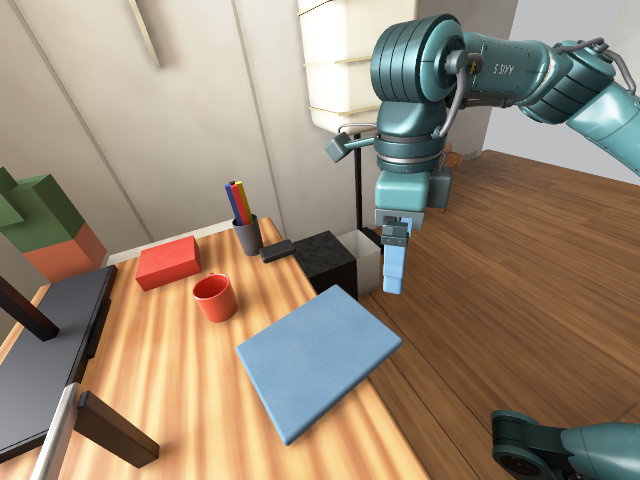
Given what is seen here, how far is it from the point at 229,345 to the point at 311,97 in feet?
4.374

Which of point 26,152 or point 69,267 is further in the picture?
point 26,152

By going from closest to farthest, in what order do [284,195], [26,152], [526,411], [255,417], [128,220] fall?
[255,417], [526,411], [26,152], [128,220], [284,195]

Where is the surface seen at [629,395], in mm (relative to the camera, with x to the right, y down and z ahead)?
(1206, 606, 1013)

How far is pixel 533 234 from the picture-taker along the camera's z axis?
186.6cm

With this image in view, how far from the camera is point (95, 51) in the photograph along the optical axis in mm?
1028

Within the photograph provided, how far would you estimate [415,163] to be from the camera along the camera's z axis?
0.248 meters

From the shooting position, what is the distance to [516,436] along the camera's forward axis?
59.5 centimetres

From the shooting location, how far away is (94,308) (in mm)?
639

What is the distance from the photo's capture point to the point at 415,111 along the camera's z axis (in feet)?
0.734

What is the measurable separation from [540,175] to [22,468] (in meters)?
3.591

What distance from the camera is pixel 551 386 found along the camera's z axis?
1.068 meters

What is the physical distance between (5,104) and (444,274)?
2.225m

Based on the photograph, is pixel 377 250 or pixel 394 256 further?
pixel 377 250

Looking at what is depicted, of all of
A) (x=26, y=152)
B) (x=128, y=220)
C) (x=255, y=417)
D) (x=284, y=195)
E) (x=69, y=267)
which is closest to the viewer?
(x=255, y=417)

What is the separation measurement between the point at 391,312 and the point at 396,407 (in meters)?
0.486

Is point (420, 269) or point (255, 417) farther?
point (420, 269)

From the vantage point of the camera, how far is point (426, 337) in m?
1.307

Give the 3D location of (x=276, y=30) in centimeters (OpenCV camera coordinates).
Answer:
(-20.6, -99.4, 123.3)

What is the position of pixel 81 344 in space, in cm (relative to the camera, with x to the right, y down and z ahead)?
(-50.9, 22.3, 55.5)

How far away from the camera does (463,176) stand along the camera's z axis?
9.096ft

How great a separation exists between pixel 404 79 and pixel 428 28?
0.110 ft

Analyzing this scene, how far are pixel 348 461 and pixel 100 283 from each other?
75.9 centimetres
